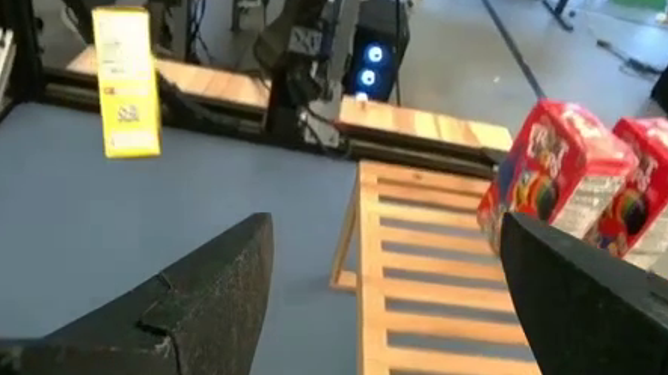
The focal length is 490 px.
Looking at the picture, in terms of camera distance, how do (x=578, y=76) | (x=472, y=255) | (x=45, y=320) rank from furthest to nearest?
(x=578, y=76) → (x=45, y=320) → (x=472, y=255)

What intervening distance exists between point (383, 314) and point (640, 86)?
4019mm

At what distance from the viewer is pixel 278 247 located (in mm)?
589

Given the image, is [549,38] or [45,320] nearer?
[45,320]

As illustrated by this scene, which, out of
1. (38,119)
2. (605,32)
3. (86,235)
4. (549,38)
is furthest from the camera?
(605,32)

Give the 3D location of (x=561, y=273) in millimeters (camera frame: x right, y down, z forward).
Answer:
(38, 14, 80)

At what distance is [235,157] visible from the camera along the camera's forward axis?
699 millimetres

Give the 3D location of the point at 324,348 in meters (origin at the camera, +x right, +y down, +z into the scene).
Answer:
(-0.008, 0.160, 0.502)

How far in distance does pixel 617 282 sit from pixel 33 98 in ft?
2.61

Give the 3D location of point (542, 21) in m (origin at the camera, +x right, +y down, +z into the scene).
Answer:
(1.896, -1.508, 4.274)

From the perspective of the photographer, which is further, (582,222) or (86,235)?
(86,235)

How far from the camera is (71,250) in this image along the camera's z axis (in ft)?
1.75

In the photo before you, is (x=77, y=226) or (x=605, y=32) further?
(x=605, y=32)

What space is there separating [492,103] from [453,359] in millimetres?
2770

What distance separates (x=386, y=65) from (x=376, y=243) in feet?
6.15

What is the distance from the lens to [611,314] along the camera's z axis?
68 mm

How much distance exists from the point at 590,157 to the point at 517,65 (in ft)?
11.08

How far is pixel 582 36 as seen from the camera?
163.76 inches

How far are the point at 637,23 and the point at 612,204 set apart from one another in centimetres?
554.2

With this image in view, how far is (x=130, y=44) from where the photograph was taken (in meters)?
0.40

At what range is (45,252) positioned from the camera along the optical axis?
20.66 inches

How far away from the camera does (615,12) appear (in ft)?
15.91

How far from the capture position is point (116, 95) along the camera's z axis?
1.327 feet
